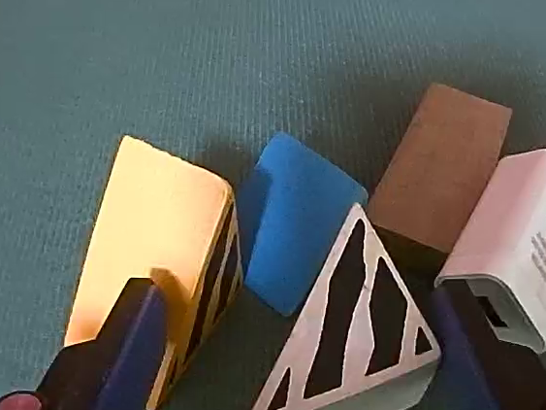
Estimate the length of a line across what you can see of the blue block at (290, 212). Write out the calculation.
Physical size ~ 3.8 cm
Endpoints: (245, 285), (324, 158)
Apparent size = sqrt((324 - 245)**2 + (285 - 158)**2) = 150 px
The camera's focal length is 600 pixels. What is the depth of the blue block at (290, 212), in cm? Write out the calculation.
Depth = focal length * physical size / apparent size = 600 * 3.8 / 150 = 15.2 cm
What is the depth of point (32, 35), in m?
0.227
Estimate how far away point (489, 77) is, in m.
0.210
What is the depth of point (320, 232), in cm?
14.4
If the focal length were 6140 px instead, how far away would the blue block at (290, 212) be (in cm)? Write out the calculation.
Depth = focal length * physical size / apparent size = 6140 * 3.8 / 150 = 155.5 cm
